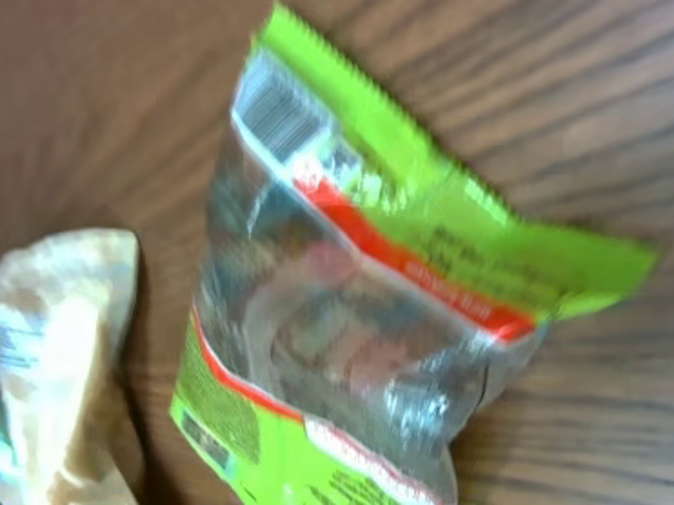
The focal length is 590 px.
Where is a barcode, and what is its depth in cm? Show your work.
Pixel: (286, 118)
Endpoints: (251, 131), (301, 83)
Size in pixels = √((301 - 251)² + (131 - 83)²) = 69 px
Real size ≈ 2.1 cm
Distance = focal length × real size / size in pixels = 590 × 2.1 / 69 = 18.0 cm
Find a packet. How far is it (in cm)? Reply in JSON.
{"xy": [382, 293], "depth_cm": 16.8}
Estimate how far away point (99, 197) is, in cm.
27.2
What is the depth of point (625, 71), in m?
0.135
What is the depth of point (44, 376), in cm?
26.4
